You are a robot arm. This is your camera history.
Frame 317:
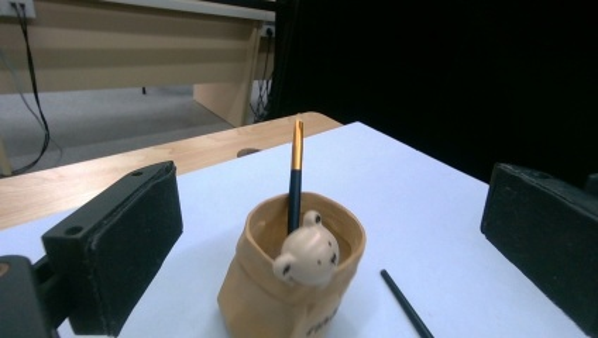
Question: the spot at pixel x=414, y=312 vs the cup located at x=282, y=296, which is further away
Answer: spot at pixel x=414, y=312

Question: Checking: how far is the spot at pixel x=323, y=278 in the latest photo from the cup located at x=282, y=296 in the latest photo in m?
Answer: 0.030

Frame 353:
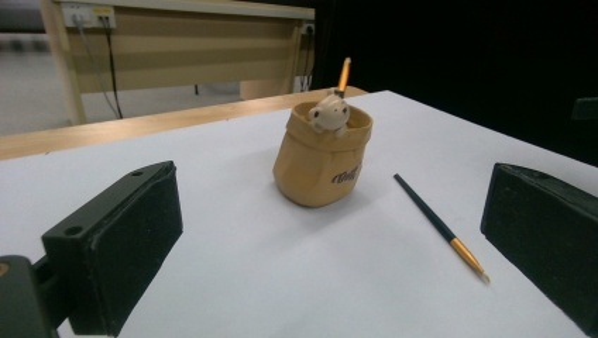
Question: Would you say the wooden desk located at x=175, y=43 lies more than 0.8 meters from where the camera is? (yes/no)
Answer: Yes.

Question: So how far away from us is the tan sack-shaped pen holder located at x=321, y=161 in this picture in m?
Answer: 0.254

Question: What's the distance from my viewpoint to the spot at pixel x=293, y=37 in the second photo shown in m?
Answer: 1.822

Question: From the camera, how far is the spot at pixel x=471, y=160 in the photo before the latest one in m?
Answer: 1.067

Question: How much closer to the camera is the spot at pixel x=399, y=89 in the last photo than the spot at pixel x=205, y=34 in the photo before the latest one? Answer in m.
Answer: 0.207

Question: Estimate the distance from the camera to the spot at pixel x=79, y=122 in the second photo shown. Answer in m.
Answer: 1.402

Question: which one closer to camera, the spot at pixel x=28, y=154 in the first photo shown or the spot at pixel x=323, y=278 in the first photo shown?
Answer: spot at pixel x=323, y=278 in the first photo shown

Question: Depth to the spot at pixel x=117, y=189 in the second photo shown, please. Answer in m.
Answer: 0.073

